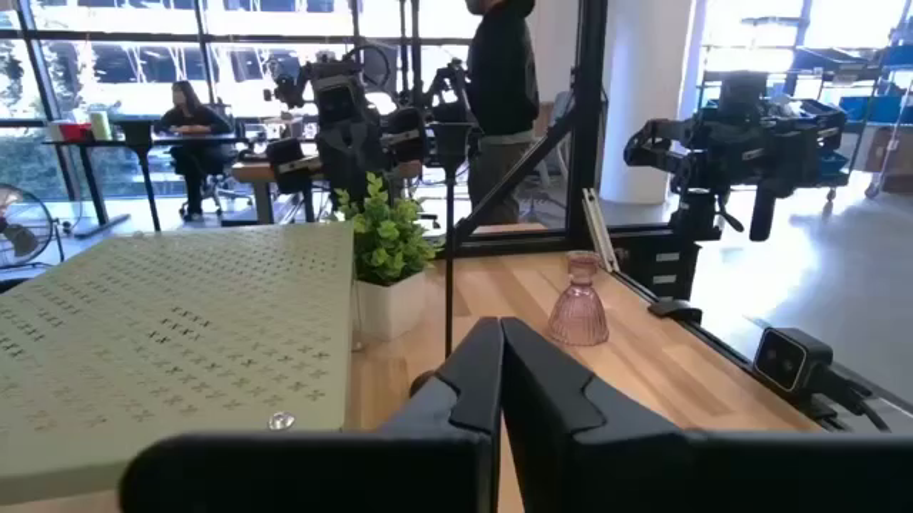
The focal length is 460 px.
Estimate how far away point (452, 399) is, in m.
0.066
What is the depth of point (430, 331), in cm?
53.8
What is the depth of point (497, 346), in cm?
8.8
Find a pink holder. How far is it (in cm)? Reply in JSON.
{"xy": [578, 302], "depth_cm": 51.4}
